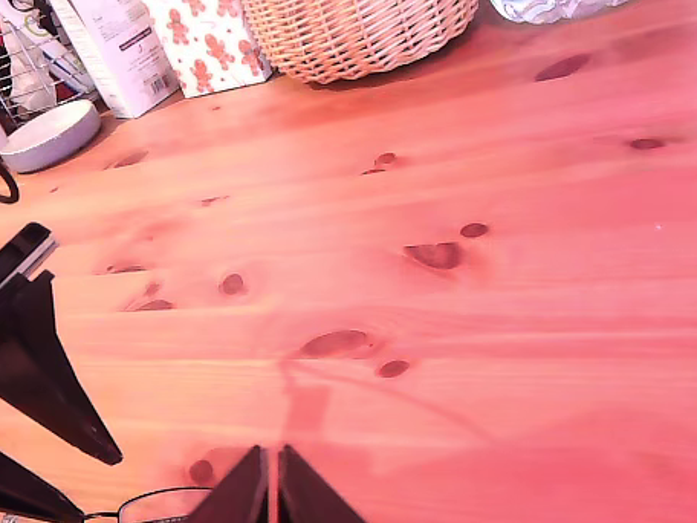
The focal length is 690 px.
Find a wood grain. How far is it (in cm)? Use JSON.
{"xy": [450, 272], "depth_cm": 37.0}
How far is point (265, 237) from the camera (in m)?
0.48
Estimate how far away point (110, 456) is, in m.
0.30
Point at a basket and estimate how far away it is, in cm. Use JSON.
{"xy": [333, 16], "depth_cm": 58.1}
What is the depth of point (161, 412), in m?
0.37
